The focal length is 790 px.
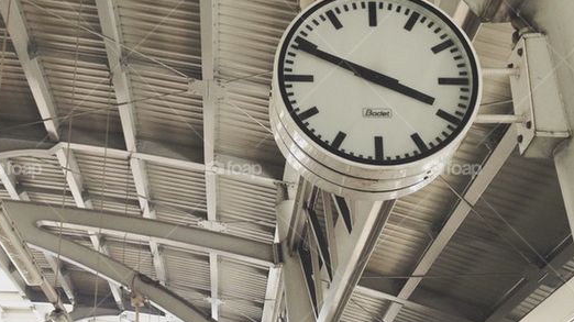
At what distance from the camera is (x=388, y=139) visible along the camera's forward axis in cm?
400

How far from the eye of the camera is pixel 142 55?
12316mm

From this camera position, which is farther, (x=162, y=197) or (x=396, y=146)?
(x=162, y=197)

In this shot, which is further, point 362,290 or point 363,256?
point 362,290

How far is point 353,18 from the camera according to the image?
4231 mm

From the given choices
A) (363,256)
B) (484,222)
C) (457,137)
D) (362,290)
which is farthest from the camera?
(362,290)

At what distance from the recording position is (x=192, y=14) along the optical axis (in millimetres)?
11848

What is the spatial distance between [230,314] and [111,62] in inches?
467

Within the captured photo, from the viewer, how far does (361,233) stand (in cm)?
899

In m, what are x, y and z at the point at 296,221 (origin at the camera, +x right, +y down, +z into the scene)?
(0.17, 1.16, 15.21)

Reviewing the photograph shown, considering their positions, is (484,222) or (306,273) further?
(306,273)

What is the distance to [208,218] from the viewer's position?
56.9ft

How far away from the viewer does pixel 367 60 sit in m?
4.15

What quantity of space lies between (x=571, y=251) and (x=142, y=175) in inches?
343

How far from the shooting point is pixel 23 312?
26.6m

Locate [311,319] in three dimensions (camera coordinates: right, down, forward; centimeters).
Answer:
(46, 306, 1542)

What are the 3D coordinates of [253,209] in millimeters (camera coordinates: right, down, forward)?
(-722, 1028, 16796)

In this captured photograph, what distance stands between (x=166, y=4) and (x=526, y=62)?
27.9ft

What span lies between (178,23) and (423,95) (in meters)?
8.50

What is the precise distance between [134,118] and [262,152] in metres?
2.53

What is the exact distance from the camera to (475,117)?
407 centimetres

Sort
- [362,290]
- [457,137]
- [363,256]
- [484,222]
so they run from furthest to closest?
[362,290], [484,222], [363,256], [457,137]

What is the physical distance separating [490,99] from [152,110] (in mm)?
6916
